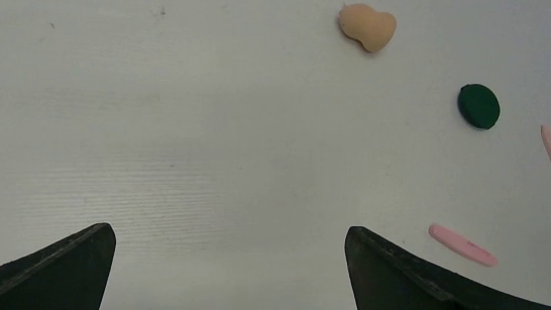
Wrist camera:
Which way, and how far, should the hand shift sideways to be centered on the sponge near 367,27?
12.3 cm right

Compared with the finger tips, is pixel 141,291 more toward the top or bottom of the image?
bottom

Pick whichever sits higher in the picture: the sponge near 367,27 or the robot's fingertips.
the sponge near 367,27

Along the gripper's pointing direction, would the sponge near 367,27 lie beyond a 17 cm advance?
yes

